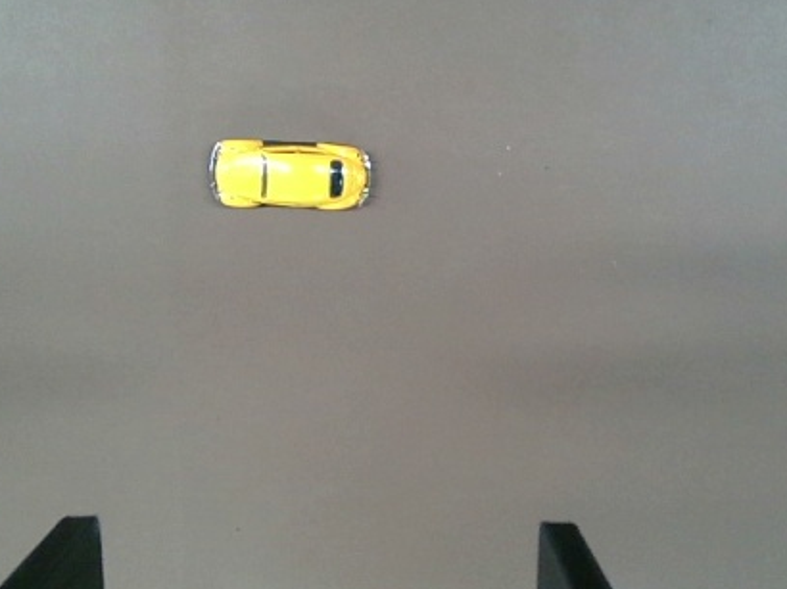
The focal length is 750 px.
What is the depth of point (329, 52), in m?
0.521
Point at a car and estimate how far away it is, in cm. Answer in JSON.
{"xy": [252, 173], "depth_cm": 50.8}
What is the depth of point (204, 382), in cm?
57.2
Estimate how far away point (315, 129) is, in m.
0.533
